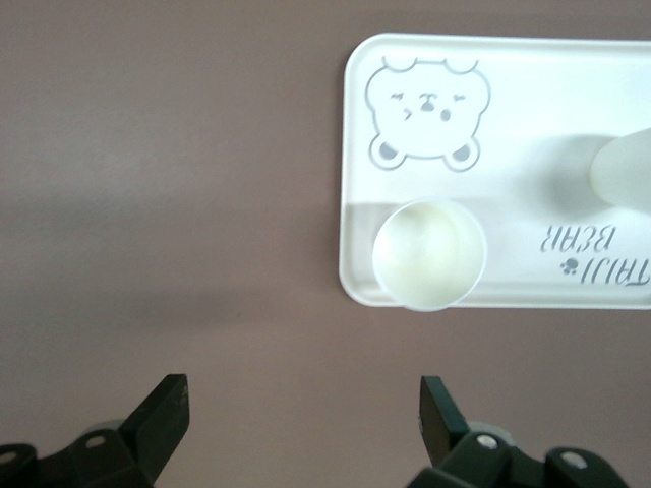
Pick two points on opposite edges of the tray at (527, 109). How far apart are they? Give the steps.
Real size ≈ 22.3 cm
Opposite edges: (494, 307), (497, 38)
Apparent size = √((497 − 494)² + (307 − 38)²) = 269 px
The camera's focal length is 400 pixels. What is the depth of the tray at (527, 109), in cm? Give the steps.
Depth = focal length × real size / apparent size = 400 × 22.3 / 269 = 33.2 cm
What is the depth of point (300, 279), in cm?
35.2
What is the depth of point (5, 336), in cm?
35.8
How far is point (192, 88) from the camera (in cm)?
32.2
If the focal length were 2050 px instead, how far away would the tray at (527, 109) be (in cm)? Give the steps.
Depth = focal length × real size / apparent size = 2050 × 22.3 / 269 = 169.9 cm
